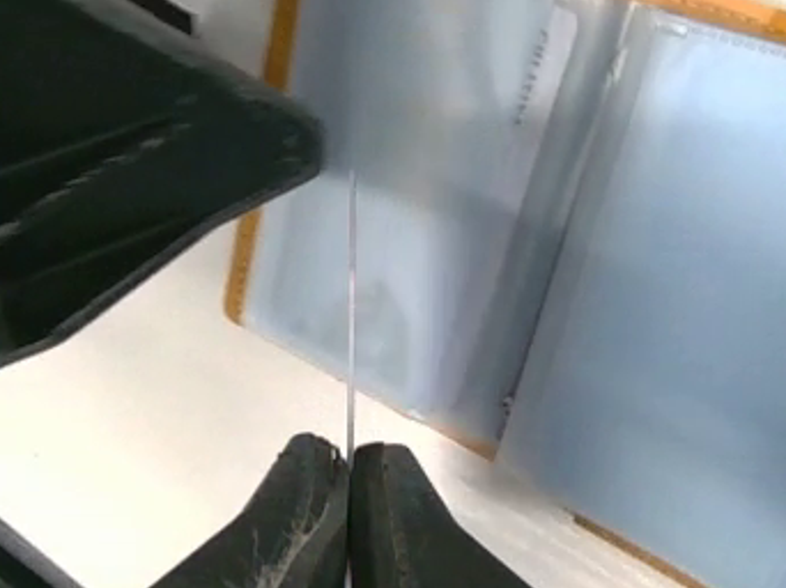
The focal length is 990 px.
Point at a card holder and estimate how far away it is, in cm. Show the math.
Position in the image: (736, 230)
Endpoints: (619, 540), (778, 12)
Size in the image = √((778 - 619)² + (540 - 12)²) = 551 px
True size ≈ 9.9 cm
Distance = focal length × true size / size in the image = 990 × 9.9 / 551 = 17.8 cm
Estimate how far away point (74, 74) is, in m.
0.15
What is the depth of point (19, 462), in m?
0.33
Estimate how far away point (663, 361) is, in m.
0.18
